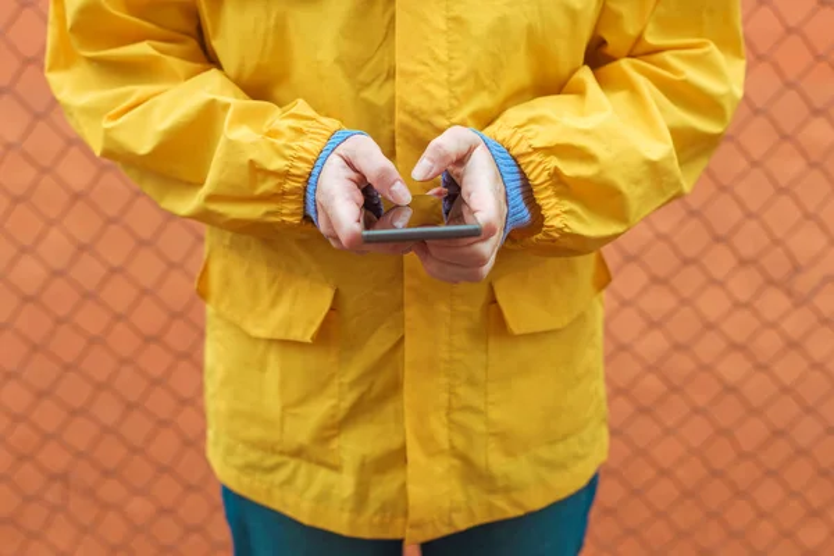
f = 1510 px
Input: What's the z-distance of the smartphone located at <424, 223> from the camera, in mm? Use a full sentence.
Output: The distance from the camera to the smartphone located at <424, 223> is 1004 mm.
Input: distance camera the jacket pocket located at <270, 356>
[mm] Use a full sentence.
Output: The camera is separated from the jacket pocket located at <270, 356> by 1077 mm.
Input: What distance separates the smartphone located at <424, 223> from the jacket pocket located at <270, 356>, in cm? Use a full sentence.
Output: The smartphone located at <424, 223> and the jacket pocket located at <270, 356> are 16 cm apart.
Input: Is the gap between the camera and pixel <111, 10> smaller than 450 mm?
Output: No
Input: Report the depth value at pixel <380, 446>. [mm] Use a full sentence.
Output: Measured from the camera, pixel <380, 446> is 1078 mm away.
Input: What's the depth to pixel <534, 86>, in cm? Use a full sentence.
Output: Pixel <534, 86> appears at a camera distance of 103 cm.
